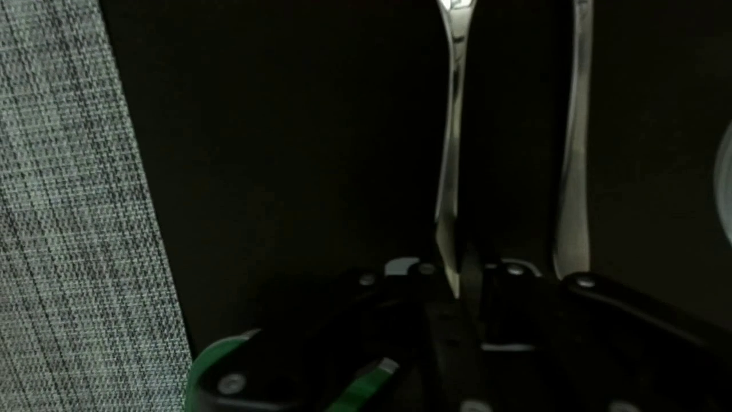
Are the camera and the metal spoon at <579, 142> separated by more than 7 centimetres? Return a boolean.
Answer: True
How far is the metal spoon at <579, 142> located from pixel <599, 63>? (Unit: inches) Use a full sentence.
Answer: As the crow flies, the metal spoon at <579, 142> to pixel <599, 63> is 1.1 inches.
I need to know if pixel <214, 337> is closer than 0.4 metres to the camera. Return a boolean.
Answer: True
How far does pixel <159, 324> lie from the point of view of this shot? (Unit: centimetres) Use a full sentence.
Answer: Pixel <159, 324> is at a depth of 19.4 centimetres.
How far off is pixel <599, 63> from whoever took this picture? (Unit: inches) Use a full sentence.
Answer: The distance from the camera to pixel <599, 63> is 5.8 inches.
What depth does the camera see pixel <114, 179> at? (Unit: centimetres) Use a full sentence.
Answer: From where the picture was taken, pixel <114, 179> is about 17.6 centimetres away.
